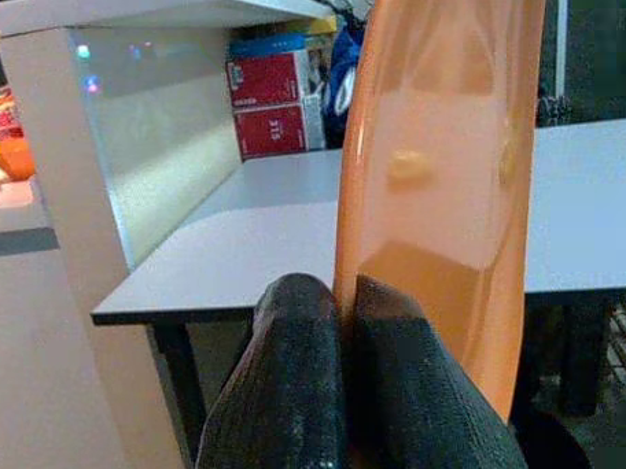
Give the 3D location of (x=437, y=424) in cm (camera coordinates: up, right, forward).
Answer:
(-2.1, 1.3, 6.0)

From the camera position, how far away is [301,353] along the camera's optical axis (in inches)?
2.71

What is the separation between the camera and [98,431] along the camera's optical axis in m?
0.824

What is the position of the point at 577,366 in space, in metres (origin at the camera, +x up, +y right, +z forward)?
(-0.282, 0.560, 1.193)

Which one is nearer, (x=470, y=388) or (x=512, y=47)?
(x=470, y=388)

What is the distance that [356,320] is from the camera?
81mm

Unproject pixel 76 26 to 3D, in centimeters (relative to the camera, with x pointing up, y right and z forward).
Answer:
(23.4, -26.7, 62.0)

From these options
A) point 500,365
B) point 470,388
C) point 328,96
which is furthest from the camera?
point 328,96

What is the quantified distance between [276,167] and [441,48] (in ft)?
2.990

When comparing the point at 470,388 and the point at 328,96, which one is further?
the point at 328,96

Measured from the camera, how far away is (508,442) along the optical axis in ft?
0.208

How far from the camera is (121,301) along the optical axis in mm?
561

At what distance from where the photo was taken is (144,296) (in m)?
0.563

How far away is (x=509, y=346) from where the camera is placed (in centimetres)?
21.9

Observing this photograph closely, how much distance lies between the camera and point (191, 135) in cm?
92.7

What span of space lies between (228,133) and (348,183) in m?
1.066

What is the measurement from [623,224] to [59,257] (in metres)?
0.658

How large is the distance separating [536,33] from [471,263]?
0.082 metres

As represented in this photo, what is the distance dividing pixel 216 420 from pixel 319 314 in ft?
0.065

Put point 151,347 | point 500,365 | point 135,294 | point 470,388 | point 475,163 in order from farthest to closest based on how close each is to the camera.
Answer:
1. point 151,347
2. point 135,294
3. point 500,365
4. point 475,163
5. point 470,388

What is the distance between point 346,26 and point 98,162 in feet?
2.383

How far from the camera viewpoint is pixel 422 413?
62 mm

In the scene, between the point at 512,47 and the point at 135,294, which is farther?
the point at 135,294
